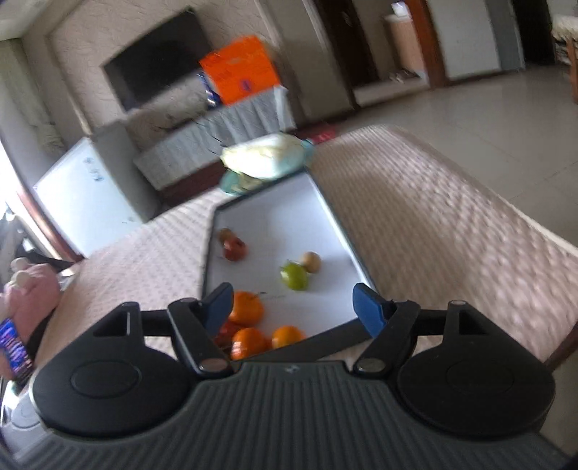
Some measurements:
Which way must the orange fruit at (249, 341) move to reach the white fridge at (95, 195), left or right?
left
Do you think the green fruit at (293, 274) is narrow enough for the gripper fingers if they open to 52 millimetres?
yes
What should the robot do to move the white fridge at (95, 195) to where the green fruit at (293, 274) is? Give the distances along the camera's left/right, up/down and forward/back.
right by 1514 millimetres / down by 258 millimetres / back by 1339 millimetres
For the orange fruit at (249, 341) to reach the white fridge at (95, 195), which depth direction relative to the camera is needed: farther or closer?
farther
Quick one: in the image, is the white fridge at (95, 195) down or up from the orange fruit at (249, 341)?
up
